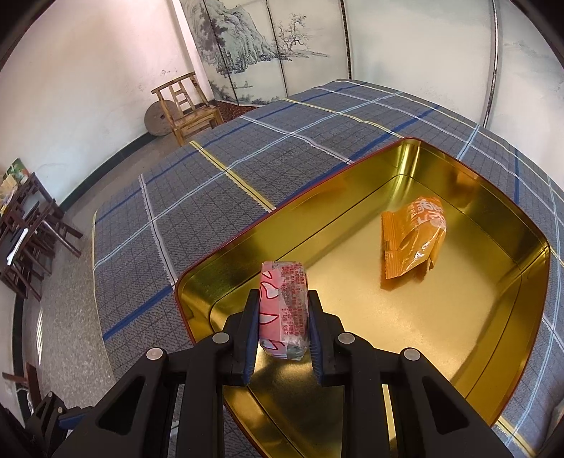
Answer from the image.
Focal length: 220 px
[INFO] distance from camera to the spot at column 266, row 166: 253 mm
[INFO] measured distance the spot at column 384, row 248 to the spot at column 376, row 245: 7 mm
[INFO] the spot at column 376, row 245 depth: 163 mm
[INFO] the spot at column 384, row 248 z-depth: 159 mm
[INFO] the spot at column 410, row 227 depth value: 134 mm
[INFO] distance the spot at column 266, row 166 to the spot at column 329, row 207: 119 mm
